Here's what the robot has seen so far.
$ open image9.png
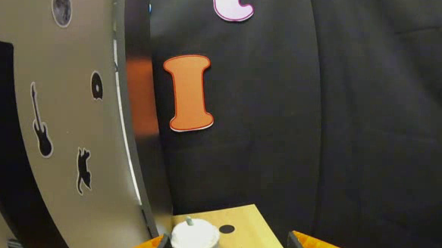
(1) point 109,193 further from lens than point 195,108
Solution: no
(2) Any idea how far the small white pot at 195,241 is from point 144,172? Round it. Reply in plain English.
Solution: They're about 0.30 metres apart.
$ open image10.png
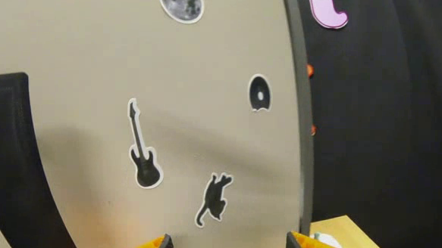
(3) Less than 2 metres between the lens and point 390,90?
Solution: yes
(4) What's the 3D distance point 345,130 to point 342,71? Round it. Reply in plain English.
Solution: Close to 0.27 metres.
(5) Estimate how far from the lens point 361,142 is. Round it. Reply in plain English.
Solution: Around 0.89 metres.
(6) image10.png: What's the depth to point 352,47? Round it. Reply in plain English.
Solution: Approximately 0.85 metres.
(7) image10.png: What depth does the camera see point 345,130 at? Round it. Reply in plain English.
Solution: 0.89 metres or so.
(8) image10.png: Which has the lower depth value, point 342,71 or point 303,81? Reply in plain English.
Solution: Point 303,81 sits closer.
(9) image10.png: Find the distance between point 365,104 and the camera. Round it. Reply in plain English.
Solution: Maybe 0.87 metres.
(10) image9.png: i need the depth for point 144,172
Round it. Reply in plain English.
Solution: Around 0.47 metres.
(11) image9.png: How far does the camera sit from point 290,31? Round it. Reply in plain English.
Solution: 0.97 metres, roughly.
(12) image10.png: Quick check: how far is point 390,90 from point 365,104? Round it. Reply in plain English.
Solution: My estimate is 0.15 metres.
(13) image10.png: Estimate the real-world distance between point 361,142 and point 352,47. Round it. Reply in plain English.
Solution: 0.45 metres or so.
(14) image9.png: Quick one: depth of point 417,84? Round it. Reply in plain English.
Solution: Looks like 0.59 metres.
